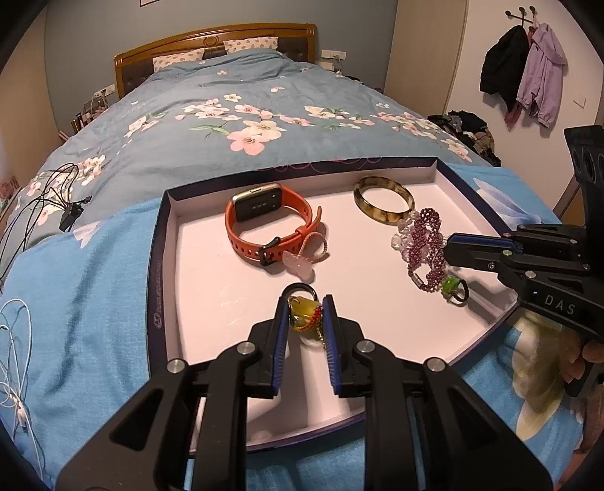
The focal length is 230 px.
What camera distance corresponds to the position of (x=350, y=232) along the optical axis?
18.6cm

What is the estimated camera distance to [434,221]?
17.5 centimetres

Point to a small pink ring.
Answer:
[306, 257]

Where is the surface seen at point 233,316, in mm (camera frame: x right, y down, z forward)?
(-43, 45, 134)

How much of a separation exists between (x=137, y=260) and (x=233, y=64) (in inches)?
67.19

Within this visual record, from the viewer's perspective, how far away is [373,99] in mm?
861

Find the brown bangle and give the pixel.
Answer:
(383,204)

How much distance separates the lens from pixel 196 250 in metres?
0.164

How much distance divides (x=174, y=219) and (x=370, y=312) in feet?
0.553

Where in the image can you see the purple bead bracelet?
(427,242)

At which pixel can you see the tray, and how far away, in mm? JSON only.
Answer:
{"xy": [211, 287], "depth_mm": 146}

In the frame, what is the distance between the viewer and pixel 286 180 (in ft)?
0.657

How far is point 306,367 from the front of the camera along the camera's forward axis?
0.383ft

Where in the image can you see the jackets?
(528, 73)

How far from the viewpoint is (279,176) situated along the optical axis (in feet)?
0.644

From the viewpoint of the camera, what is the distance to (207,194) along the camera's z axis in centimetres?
18.2

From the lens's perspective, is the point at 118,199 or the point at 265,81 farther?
the point at 265,81

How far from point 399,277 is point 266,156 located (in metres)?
0.312

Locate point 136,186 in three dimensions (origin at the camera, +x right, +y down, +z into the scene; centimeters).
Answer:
(-28.1, -9.5, 30.6)

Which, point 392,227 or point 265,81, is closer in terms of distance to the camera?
point 392,227

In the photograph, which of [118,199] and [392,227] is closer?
[392,227]

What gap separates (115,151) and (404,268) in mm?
746

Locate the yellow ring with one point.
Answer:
[305, 315]
